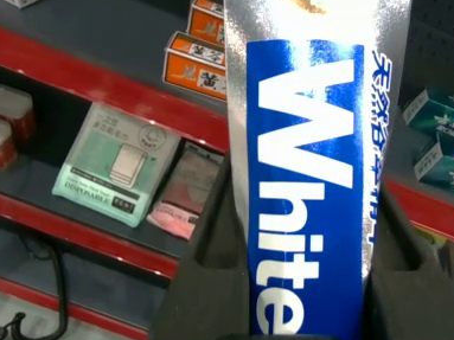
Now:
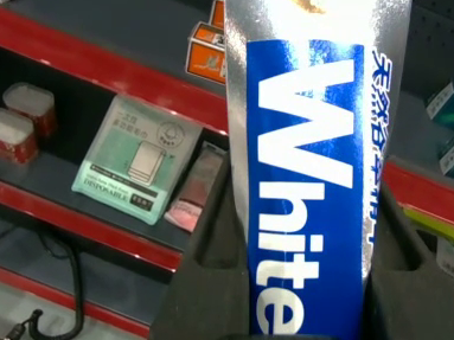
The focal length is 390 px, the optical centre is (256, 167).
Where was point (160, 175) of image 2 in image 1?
[142, 178]
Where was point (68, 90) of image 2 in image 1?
[47, 91]
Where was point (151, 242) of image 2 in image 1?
[133, 244]
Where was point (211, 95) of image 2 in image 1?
[188, 104]
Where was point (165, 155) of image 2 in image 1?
[146, 158]
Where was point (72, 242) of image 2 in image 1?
[55, 243]
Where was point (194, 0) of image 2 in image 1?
[175, 8]
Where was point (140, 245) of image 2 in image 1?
[122, 248]
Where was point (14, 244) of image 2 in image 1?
out of view
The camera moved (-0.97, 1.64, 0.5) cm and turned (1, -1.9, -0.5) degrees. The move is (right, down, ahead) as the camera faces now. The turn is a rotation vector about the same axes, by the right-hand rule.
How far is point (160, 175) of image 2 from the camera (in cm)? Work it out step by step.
In image 1: (142, 178)
Lens distortion: small
Corrected for the turn = (142, 178) rotated by (-1, 1.9, 0.5) degrees = (156, 184)
Disparity in y = 184 - 175 = 9 px, too small to triangulate
Estimated depth: about 74.7 cm
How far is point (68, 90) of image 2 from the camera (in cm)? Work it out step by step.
In image 1: (47, 91)
Lens distortion: small
Corrected for the turn = (47, 91) rotated by (-1, 1.9, 0.5) degrees = (65, 98)
Disparity in y = 98 - 90 = 8 px, too small to triangulate
Estimated depth: about 88.3 cm
